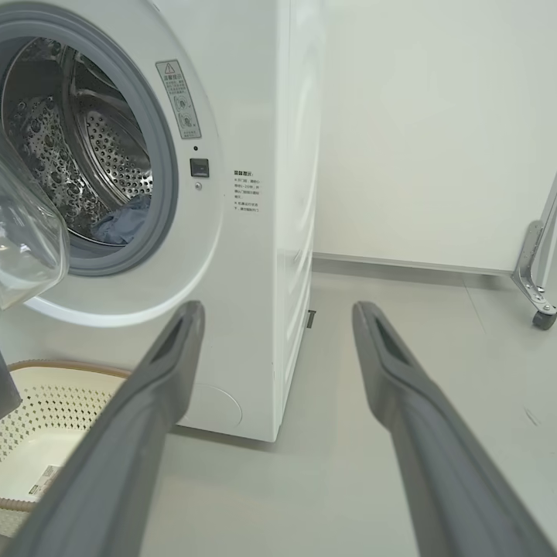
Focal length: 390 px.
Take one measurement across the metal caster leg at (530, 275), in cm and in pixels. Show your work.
Physical size: about 23.7 cm
Edges: (525, 236), (539, 328)
Size in the image = sqrt((539 - 525)^2 + (328 - 236)^2) = 93 px
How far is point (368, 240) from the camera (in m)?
1.056
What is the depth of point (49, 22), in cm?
37.3
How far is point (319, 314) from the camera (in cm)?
94.7
